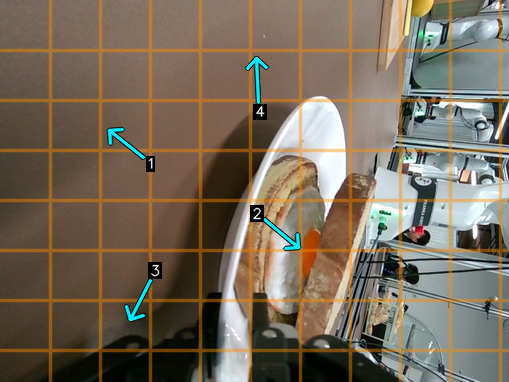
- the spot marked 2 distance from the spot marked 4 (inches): 4.7
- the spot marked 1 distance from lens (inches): 4.0
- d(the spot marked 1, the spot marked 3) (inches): 3.0
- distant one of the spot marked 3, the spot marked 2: spot marked 2
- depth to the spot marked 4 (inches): 7.1
